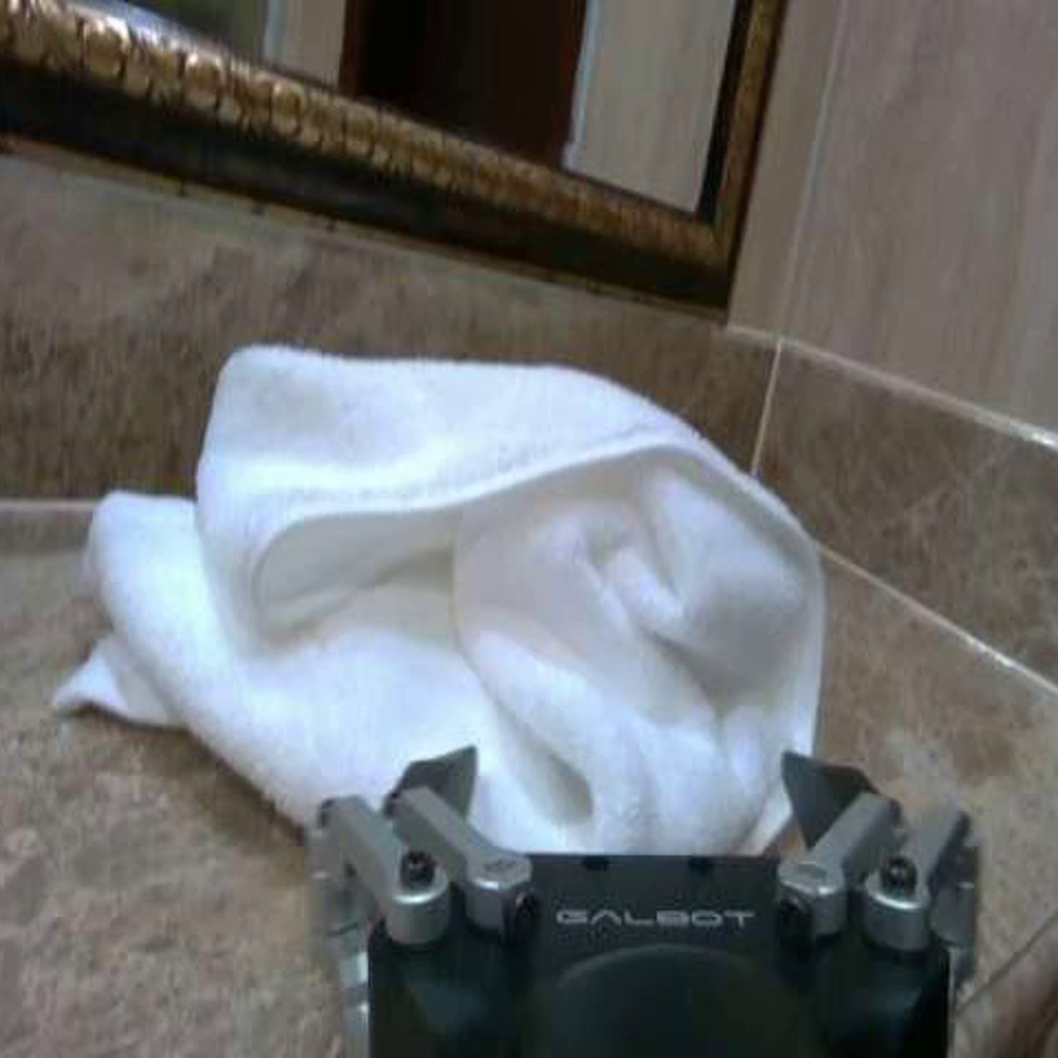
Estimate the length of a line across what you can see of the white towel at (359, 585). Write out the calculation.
True span: about 25.9 cm
Edges: (89, 552), (821, 643)
Span in pixels = sqrt((821 - 89)^2 + (643 - 552)^2) = 738 px
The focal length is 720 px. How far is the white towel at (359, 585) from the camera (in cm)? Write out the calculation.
Distance = focal length * true span / span in pixels = 720 * 25.9 / 738 = 25.3 cm
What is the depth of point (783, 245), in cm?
59.3
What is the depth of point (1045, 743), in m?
0.382
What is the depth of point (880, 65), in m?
0.538
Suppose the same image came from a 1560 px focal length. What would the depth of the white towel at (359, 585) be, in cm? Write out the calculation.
Distance = focal length * true span / span in pixels = 1560 * 25.9 / 738 = 54.7 cm
